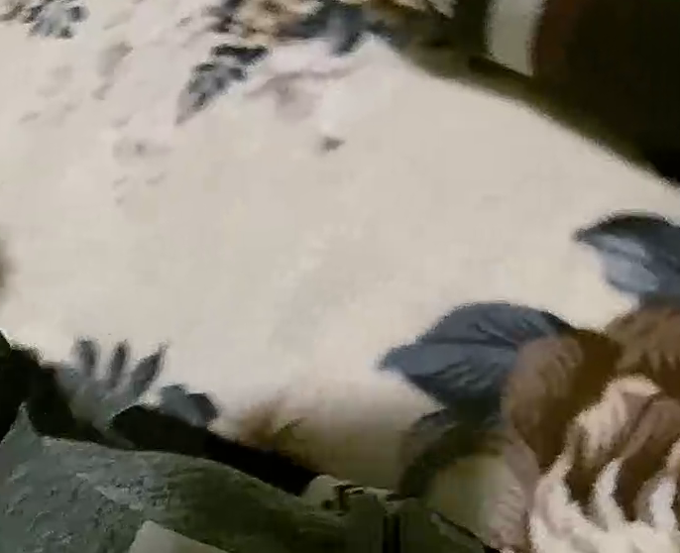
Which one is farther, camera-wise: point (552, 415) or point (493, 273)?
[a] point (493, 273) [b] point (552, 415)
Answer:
[a]
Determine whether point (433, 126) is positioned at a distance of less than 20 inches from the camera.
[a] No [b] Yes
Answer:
[b]
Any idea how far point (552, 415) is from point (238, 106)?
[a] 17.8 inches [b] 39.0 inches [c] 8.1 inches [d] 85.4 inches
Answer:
[c]
